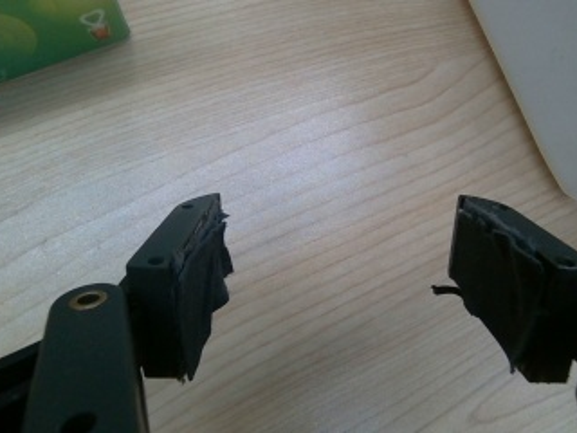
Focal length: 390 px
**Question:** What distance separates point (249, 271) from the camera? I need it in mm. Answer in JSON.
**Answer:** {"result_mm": 138}

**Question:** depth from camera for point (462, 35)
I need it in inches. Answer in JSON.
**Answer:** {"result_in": 6.6}

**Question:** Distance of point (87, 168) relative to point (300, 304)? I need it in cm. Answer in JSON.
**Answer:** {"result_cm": 8.8}

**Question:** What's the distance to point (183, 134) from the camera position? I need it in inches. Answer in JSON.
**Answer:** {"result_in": 5.7}

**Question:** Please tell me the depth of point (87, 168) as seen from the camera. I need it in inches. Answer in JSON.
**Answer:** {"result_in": 5.4}

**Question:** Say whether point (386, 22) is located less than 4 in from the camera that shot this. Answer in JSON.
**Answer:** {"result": false}

